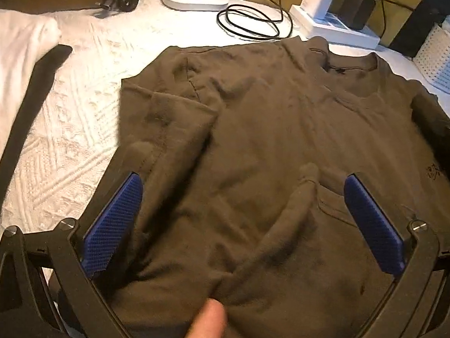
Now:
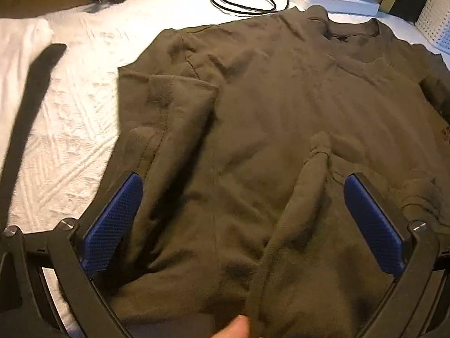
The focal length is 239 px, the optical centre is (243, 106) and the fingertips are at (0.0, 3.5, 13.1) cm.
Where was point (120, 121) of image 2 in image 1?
[120, 133]
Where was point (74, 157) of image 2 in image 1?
[71, 162]
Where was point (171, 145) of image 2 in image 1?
[168, 163]
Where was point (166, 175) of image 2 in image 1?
[161, 191]
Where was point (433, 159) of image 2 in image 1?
[416, 196]
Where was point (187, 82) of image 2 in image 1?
[188, 104]
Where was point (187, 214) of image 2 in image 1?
[178, 229]
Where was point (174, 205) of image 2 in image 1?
[166, 220]
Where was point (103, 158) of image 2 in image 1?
[100, 167]
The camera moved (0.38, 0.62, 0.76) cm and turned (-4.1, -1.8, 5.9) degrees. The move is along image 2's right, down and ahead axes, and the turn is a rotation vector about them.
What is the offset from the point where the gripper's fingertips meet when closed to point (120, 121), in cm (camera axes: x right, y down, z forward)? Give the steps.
Same point in image 1: (120, 133)
Lens distortion: too large to triangulate
Depth ≈ 14.6 cm
Right of the camera ≈ -8.3 cm
Down from the camera ≈ 1.0 cm
Offset = (right, down, depth) - fingertips = (-8.3, 1.0, 14.6) - (0.0, 3.5, 13.1) = (-8.3, -2.5, 1.5) cm
Between the fingers? no
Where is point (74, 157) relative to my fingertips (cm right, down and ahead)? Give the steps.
Same point in image 1: (71, 162)
Lens distortion: noticeable, but triangulation still works here
With the camera's turn undone = (71, 162) rotated by (4.1, 1.8, -5.9) degrees = (90, 160)
Parallax in x = 90 - 74 = 16 px
Pixels from centre = 90 - 243 = -153 px
Depth = (focal length · move right - pixels from centre · move ahead) / parallax = (239 · 0.38 - (-153) · 0.76) / 16 = (90.82 - (-116.28)) / 16 = 207.1 / 16 = 12.9 cm
Right of the camera ≈ -11.4 cm
Down from the camera ≈ 3.5 cm
Offset = (right, down, depth) - fingertips = (-11.4, 3.5, 12.9) - (0.0, 3.5, 13.1) = (-11.4, 0.0, -0.2) cm
Between the fingers? no
